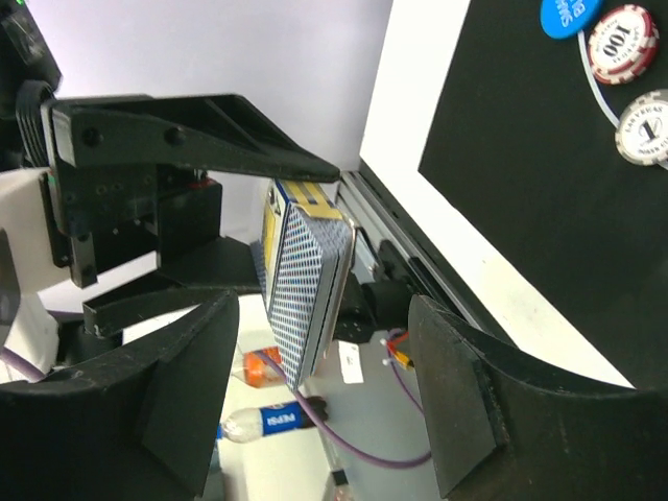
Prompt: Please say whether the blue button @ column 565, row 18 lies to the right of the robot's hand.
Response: Yes.

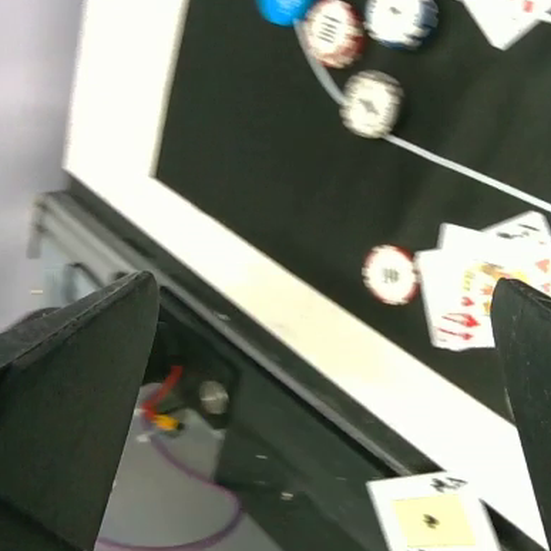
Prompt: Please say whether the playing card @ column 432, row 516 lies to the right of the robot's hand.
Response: Yes.

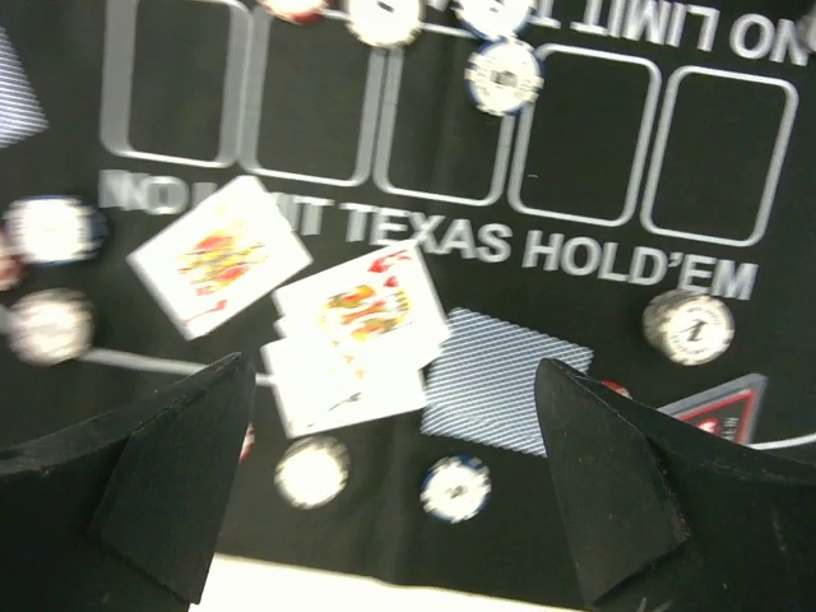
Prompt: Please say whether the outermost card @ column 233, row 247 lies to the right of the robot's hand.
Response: No.

